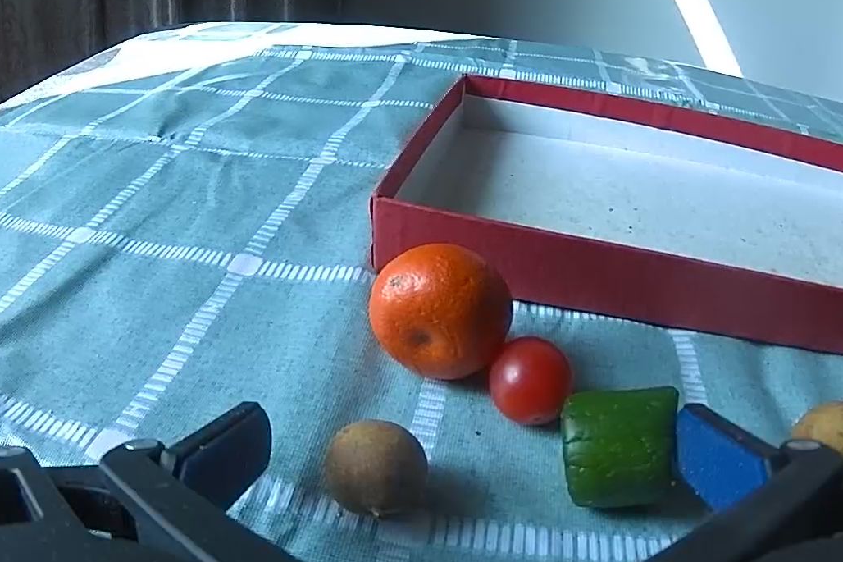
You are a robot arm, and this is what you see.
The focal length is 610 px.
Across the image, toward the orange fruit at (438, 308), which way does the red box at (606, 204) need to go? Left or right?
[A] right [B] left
[B] left
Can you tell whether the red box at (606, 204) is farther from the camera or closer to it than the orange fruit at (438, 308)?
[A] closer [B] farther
[B] farther
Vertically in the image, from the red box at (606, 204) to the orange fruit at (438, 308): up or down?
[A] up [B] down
[B] down
